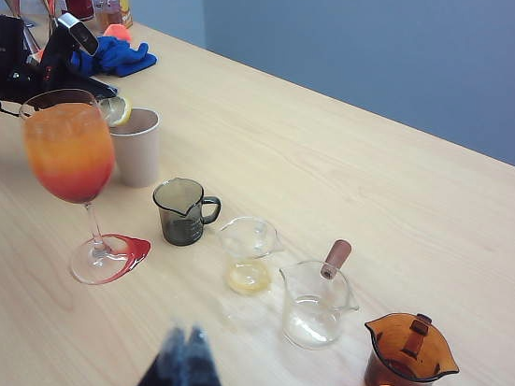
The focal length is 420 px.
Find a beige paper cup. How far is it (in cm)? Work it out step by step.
Position in the image: (134, 147)
Endpoints: (131, 186), (137, 107)
Apparent size = sqrt((137 - 131)**2 + (186 - 107)**2) = 79 px
True size ~ 11.0 cm
Distance = focal length * true size / apparent size = 420 * 11.0 / 79 = 58.5 cm
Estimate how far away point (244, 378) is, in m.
0.380
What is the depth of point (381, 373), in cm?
34.0
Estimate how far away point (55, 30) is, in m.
0.572
